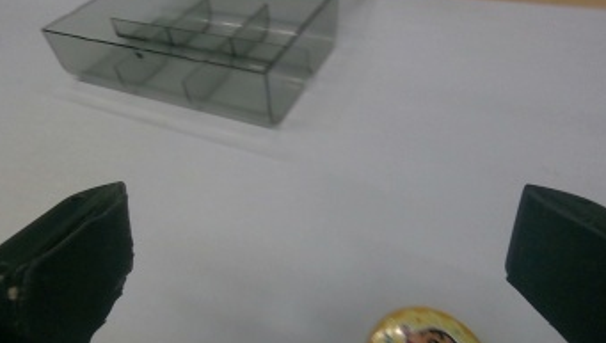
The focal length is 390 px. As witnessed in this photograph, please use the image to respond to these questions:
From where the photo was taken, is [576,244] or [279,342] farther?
[279,342]

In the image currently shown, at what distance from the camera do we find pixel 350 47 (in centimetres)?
31.4

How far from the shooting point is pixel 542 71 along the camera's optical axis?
278 mm

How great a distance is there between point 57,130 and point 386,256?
0.232 metres

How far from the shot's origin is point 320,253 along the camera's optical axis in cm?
18.4

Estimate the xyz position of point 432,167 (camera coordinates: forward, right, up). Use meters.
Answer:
(0.219, 0.071, 0.002)

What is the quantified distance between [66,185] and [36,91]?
12.4 cm

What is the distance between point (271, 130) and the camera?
9.73 inches

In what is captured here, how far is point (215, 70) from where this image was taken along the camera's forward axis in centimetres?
22.3

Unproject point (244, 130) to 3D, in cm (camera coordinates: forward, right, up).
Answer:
(24.9, -3.8, 2.6)

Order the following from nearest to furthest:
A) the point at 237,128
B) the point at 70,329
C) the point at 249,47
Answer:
the point at 70,329 < the point at 237,128 < the point at 249,47

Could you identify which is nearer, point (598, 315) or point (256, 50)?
point (598, 315)

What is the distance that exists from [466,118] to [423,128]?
2.9 cm

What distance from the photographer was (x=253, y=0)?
0.321 meters

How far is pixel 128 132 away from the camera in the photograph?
252 mm

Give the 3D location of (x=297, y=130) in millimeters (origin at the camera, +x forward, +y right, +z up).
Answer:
(246, -4, 26)

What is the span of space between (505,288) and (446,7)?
0.891 feet

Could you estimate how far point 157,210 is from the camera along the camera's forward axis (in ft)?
0.675

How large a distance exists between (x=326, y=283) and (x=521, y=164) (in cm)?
13.0

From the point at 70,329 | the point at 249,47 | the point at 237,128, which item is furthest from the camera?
the point at 249,47

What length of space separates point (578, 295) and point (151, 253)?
6.69 inches

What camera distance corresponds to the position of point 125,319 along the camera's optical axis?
0.538 ft

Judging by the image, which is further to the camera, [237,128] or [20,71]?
[20,71]
